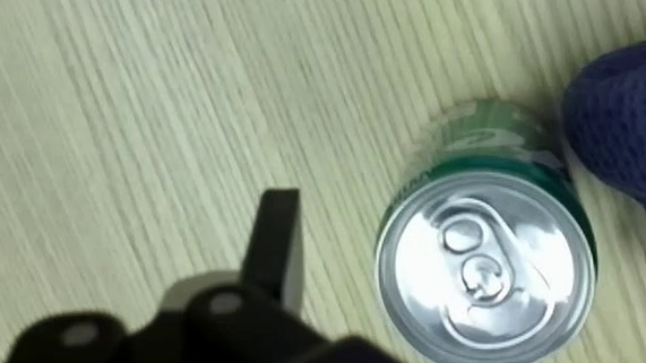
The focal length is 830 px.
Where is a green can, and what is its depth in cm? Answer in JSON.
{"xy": [484, 239], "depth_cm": 20.2}
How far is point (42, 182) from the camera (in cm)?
33.0
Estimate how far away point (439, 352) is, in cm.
20.9
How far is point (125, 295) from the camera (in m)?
0.335
